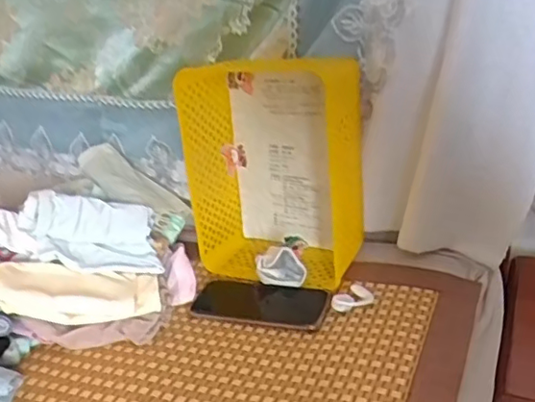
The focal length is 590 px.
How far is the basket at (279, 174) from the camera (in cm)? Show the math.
Opposite edges: (305, 59), (307, 286)
True size ≈ 29.6 cm
Apparent size = √((307 − 305)² + (286 − 59)²) = 227 px
Depth = focal length × true size ÷ apparent size = 590 × 29.6 ÷ 227 = 76.9 cm
